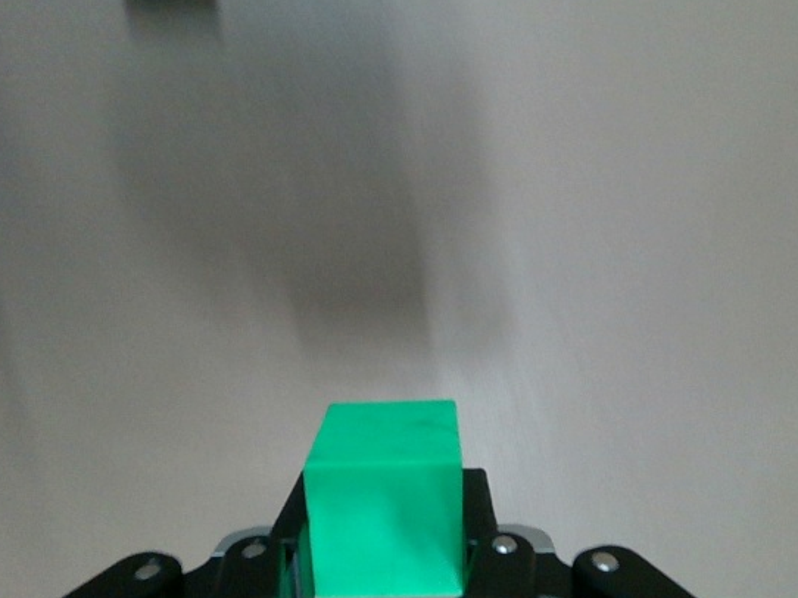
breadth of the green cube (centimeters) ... 3
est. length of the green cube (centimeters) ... 5
